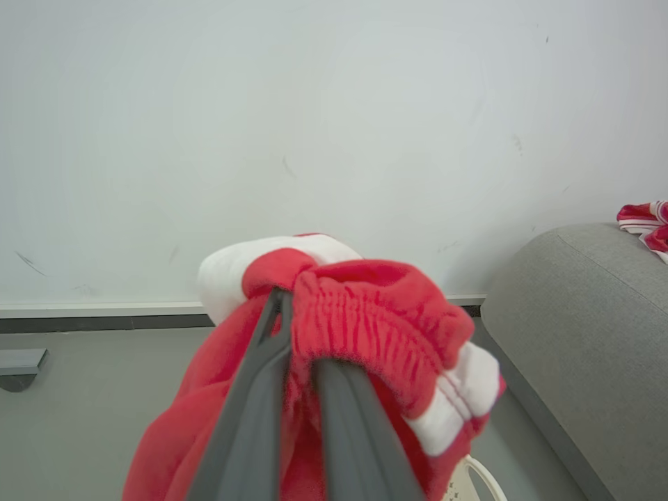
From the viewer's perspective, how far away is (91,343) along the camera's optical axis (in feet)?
2.079

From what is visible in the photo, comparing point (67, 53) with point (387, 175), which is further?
point (387, 175)

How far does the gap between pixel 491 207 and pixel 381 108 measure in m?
0.329

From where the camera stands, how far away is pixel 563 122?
0.672m

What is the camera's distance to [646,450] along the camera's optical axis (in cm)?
43.0

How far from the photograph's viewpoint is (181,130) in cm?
51.5

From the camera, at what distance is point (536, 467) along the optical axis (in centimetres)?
59.1

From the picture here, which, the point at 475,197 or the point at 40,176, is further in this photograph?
the point at 475,197

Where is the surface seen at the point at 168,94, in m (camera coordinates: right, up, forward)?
(-0.246, 0.234, 0.485)

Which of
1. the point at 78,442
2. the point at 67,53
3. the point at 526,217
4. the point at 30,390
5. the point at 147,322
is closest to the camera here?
the point at 67,53

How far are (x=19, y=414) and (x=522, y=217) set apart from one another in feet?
3.393

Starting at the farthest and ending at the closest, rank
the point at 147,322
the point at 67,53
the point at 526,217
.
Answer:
the point at 526,217 > the point at 147,322 > the point at 67,53

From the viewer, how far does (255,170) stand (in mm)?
578

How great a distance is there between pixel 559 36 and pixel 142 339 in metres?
0.937

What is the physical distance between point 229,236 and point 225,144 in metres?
0.173

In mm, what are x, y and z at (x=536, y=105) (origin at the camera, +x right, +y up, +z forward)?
(353, 255, 642)

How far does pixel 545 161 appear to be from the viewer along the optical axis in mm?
710

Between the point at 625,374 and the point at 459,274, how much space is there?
387 mm

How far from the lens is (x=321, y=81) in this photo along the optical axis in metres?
0.532

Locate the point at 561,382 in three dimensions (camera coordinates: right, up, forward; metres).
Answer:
(0.349, -0.204, 0.549)

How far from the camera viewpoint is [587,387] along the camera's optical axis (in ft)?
1.671

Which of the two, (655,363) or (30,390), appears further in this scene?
(30,390)

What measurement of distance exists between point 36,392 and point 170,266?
12.91 inches
